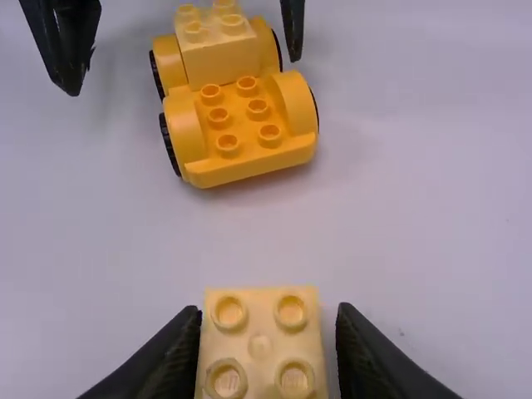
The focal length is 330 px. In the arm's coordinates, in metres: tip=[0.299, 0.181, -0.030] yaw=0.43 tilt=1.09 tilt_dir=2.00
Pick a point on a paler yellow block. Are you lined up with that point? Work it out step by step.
Paler yellow block: pixel (261, 348)
Spot straight below the gripper: (269, 322)
Gap right in the image ~ -0.002 m
Gap up in the image ~ -0.008 m
Image right, in the arm's axes = (cos(yaw), sin(yaw)) = (cos(0.43), sin(0.43)) = (0.909, 0.417)
Image up, in the arm's axes = (-sin(yaw), cos(yaw)) = (-0.417, 0.909)
Move = gap right * image right + gap up * image up = -0.002 * (0.909, 0.417) + (-0.008) * (-0.417, 0.909) = (0.002, -0.008) m
Goal = tip + move = (0.299, 0.181) + (0.002, -0.008) = (0.301, 0.173) m
Length of the move = sqrt(0.002**2 + (-0.008)**2) = 0.008 m
Lined up (within 0.02 m)? 0.008 < 0.02, so yes
